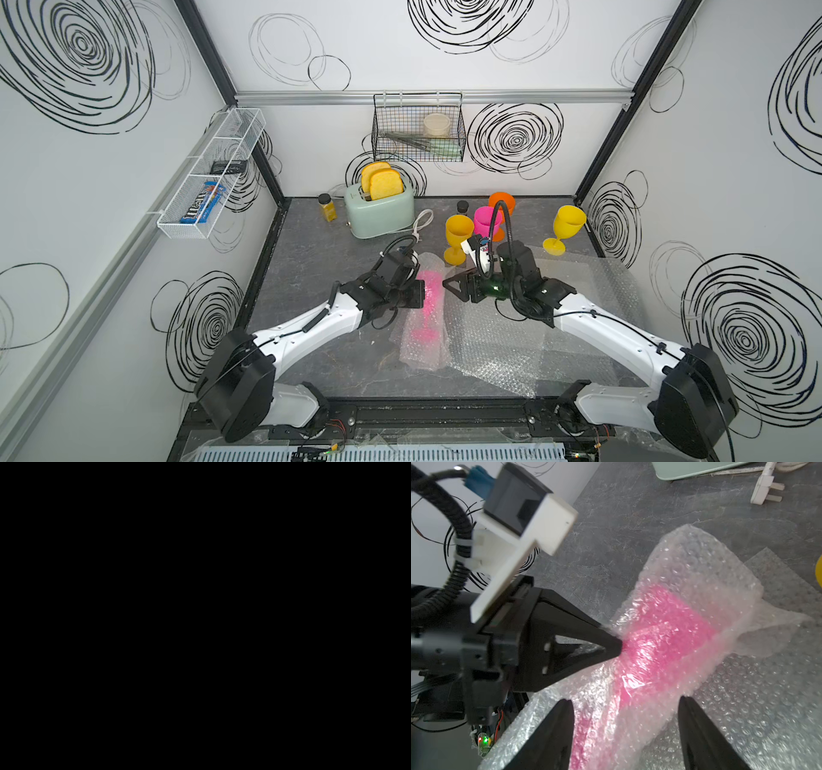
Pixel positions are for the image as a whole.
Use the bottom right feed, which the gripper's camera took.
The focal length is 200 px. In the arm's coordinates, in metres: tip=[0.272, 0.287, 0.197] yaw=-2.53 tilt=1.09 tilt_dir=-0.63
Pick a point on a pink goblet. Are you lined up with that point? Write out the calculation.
Pink goblet: at (657, 637)
Spot straight below the gripper: (711, 715)
Offset right in the image ≈ -0.009 m
Offset up in the image ≈ 0.053 m
Image right, in the arm's axes = (cos(yaw), sin(yaw)) = (cos(-2.53), sin(-2.53)) = (-0.819, -0.574)
Image up, in the arm's axes = (-sin(yaw), cos(yaw)) = (0.574, -0.819)
Move = offset right · image right + offset up · image up = -0.009 · (-0.819, -0.574) + 0.053 · (0.574, -0.819) = (0.038, -0.038) m
New position = tip + move = (0.272, 0.287) + (0.038, -0.038) = (0.310, 0.249) m
Distance to move = √(0.038² + (-0.038)²) = 0.054 m
Lined up (within 0.02 m)? 0.054 ≥ 0.02, so no
